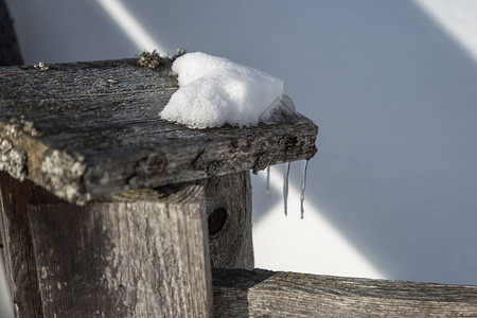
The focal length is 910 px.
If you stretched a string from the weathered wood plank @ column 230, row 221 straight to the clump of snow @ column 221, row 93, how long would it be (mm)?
218 millimetres.
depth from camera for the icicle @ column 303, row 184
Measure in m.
1.136 metres.
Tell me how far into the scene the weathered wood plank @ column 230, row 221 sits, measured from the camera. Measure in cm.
118.6 centimetres.
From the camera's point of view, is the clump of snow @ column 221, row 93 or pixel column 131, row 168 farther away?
The clump of snow @ column 221, row 93.
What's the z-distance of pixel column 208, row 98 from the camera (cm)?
101.1 centimetres.
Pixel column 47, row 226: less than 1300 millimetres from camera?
Yes.
